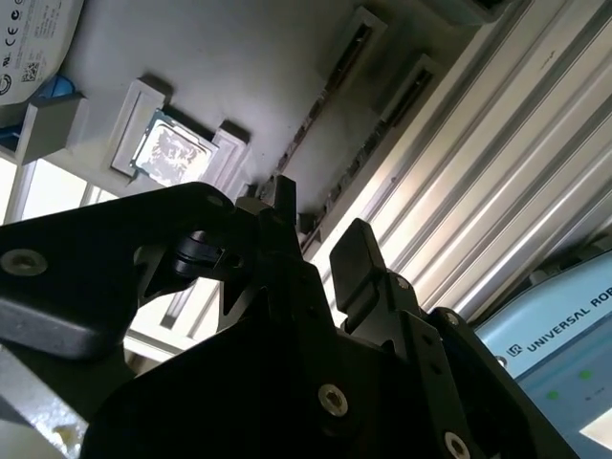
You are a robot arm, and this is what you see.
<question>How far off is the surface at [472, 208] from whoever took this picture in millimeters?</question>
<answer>Approximately 244mm.</answer>
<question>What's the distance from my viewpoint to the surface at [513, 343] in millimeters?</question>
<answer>Approximately 252mm.</answer>
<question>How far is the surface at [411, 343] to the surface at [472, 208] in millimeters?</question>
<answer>Approximately 183mm.</answer>
